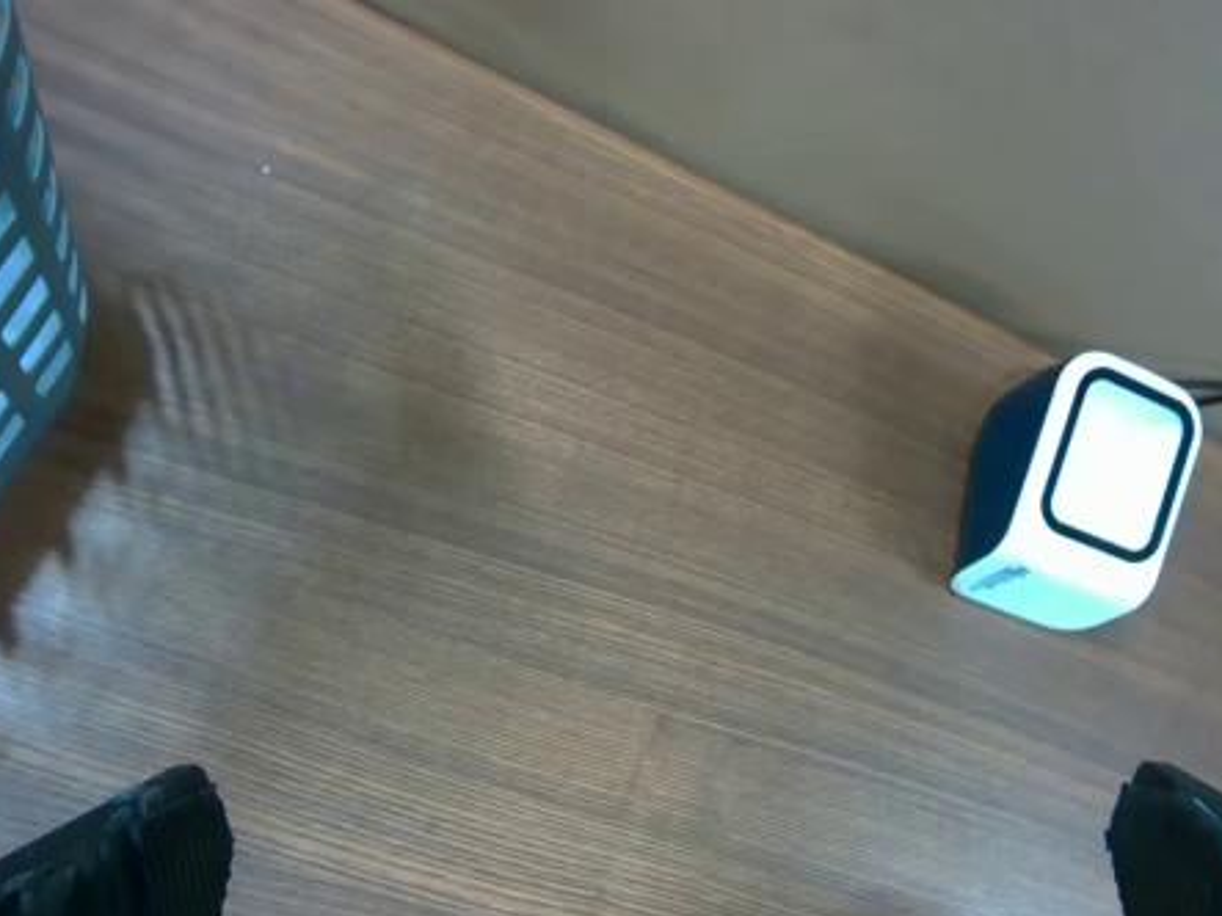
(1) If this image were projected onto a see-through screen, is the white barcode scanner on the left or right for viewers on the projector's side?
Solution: right
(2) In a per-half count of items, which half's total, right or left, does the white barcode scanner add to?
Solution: right
